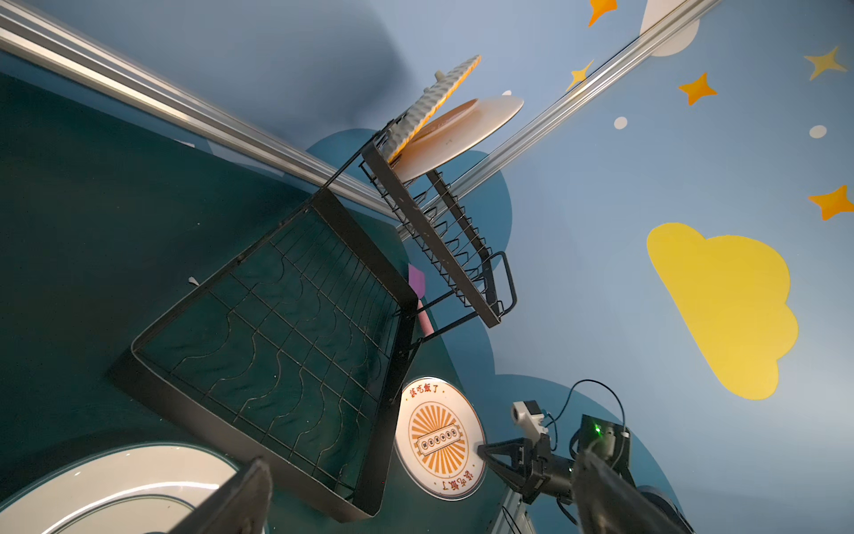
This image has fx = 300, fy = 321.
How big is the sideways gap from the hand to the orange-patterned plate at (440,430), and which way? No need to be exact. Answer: Probably 38 millimetres to the right.
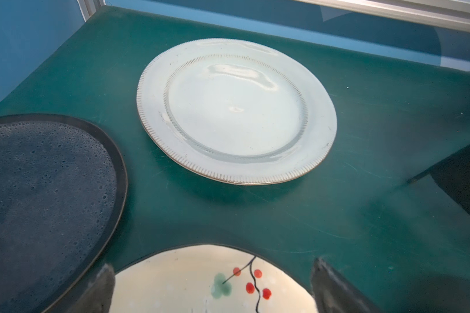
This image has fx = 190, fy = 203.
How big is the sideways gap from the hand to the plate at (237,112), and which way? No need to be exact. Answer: Probably 34 millimetres to the right.
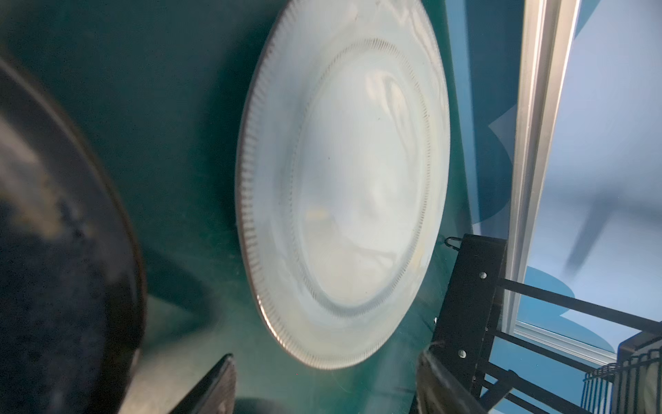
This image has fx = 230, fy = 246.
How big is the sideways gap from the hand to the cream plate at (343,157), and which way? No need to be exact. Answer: Probably 12 millimetres to the right.
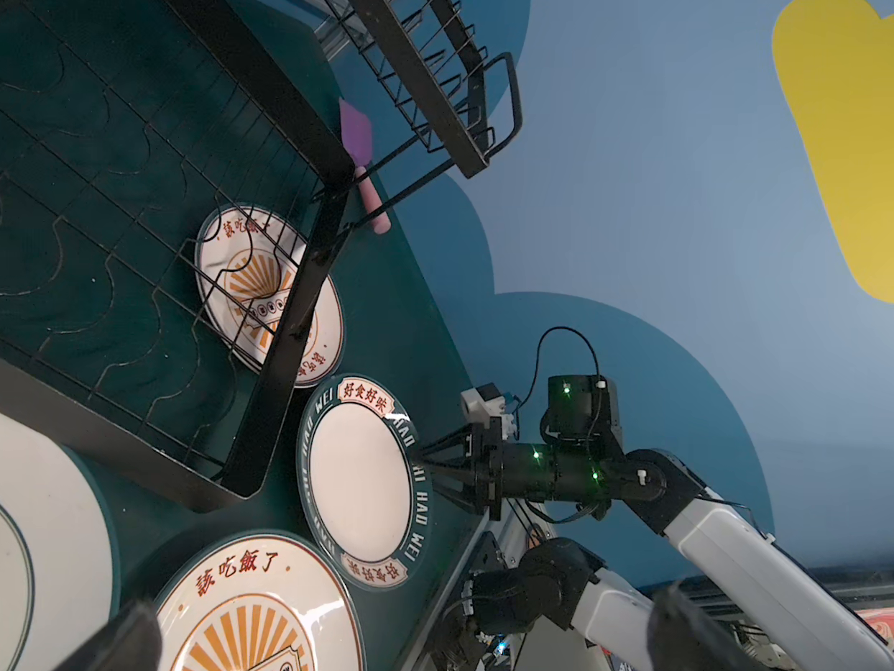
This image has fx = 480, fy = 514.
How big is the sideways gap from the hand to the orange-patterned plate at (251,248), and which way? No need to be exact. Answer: Probably 139 millimetres to the left.
